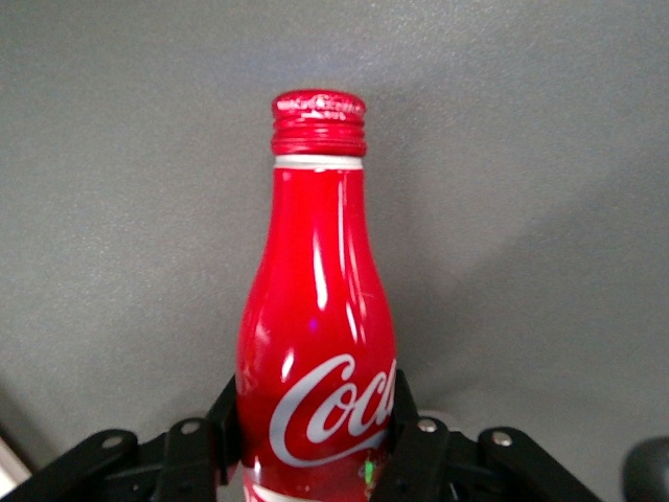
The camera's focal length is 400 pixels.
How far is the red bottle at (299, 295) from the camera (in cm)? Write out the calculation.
Physical size ≈ 3.8 cm
Endpoints: (250, 295), (384, 295)
Size in pixels = 384 − 250 = 134 px
Depth = focal length × physical size / size in pixels = 400 × 3.8 / 134 = 11.3 cm
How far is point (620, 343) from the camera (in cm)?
15.2
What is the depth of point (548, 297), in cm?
15.0
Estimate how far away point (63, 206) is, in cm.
14.9
